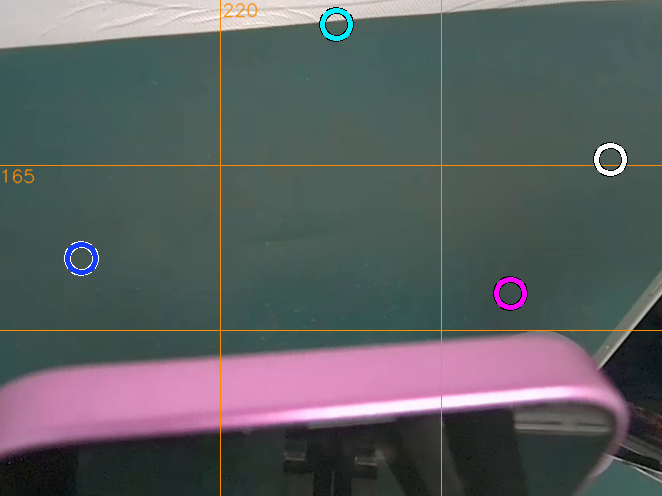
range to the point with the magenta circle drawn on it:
33.4 cm
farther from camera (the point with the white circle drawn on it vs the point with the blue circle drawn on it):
the point with the white circle drawn on it
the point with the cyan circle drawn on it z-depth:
39.9 cm
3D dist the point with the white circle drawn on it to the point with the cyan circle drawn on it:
22.3 cm
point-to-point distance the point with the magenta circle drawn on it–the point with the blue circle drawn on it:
26.1 cm
